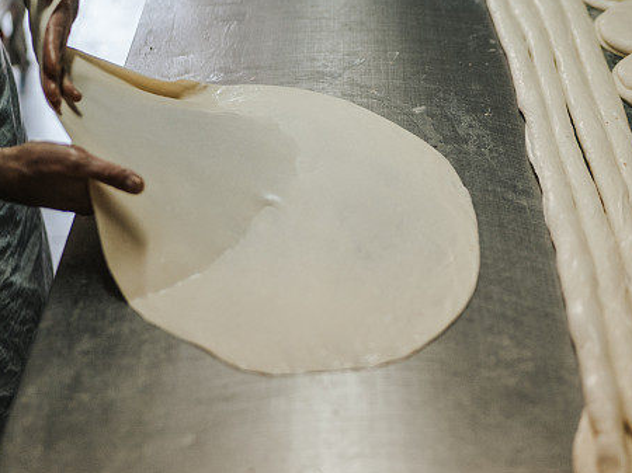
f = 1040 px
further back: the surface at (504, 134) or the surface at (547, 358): surface at (504, 134)
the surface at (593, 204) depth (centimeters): 120.0
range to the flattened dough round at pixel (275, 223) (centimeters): 115.5
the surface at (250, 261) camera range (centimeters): 111.4
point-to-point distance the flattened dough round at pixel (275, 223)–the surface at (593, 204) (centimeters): 36.3
